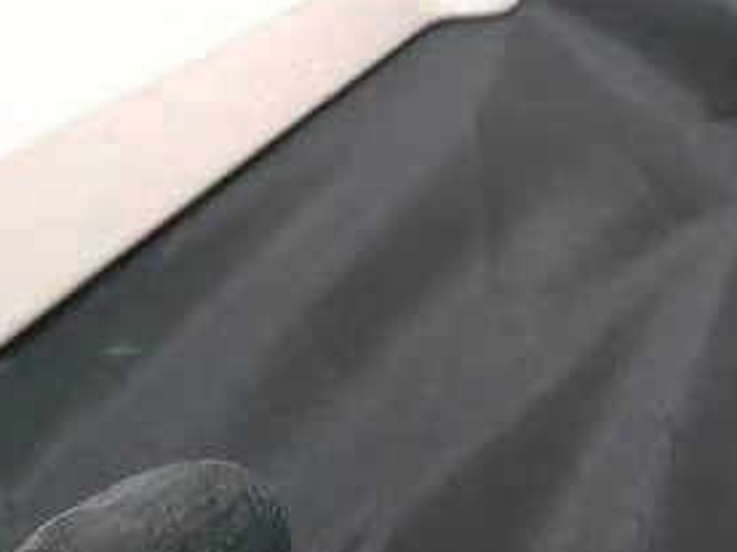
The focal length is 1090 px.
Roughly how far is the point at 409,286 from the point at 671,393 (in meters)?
0.06

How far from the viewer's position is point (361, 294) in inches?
8.62

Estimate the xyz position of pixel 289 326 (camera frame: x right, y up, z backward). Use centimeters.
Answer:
(-1.4, -1.0, -20.8)

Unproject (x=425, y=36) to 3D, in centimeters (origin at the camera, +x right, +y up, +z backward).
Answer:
(1.9, 7.4, -34.9)

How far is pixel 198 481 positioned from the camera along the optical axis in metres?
0.09

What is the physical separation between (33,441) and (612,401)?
98 millimetres

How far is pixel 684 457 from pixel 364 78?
0.587ft

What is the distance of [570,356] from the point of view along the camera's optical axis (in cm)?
20.2

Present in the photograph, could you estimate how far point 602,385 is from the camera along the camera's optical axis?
7.57 inches

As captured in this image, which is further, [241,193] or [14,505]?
[241,193]

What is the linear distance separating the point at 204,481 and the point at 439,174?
0.593 ft

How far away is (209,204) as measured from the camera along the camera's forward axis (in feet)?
0.84

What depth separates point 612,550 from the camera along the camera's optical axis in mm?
154

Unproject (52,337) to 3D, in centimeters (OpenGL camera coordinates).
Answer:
(-5.8, -1.2, -21.0)

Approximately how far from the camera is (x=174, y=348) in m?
0.20

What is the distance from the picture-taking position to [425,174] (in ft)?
0.87

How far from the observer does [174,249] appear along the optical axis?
237 mm

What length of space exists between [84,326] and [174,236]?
3.7 centimetres

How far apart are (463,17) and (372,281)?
0.534ft
